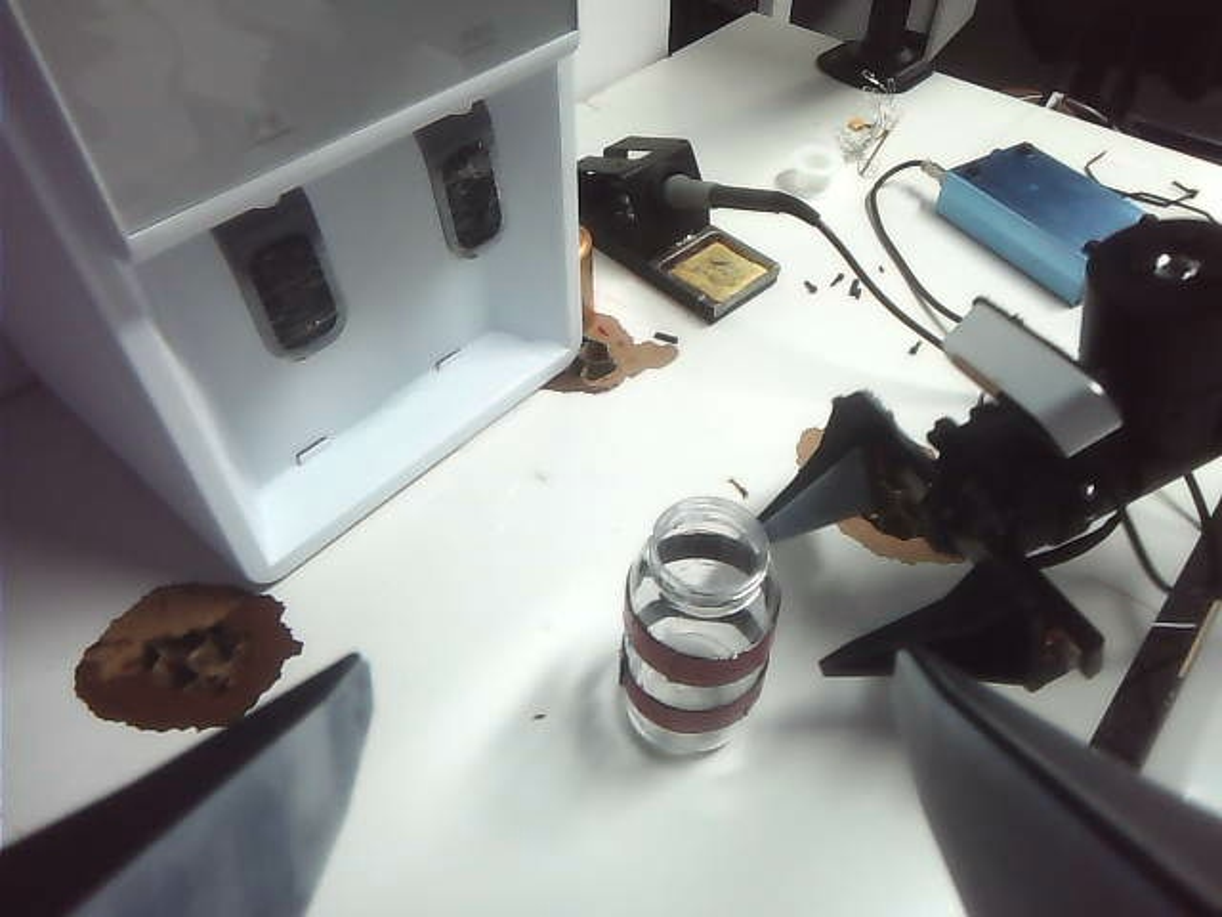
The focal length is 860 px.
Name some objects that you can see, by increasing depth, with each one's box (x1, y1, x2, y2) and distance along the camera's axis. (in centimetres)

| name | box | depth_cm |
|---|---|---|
| clear glass jar | [621, 497, 781, 755] | 31.2 |
| white dispenser box | [0, 0, 580, 583] | 35.0 |
| brown stone coaster | [74, 585, 302, 732] | 42.0 |
| brown stone coaster | [544, 311, 678, 394] | 56.0 |
| blue metal box | [938, 143, 1146, 304] | 60.3 |
| white tape roll | [777, 143, 842, 197] | 68.5 |
| black monitor stand | [817, 0, 932, 92] | 78.4 |

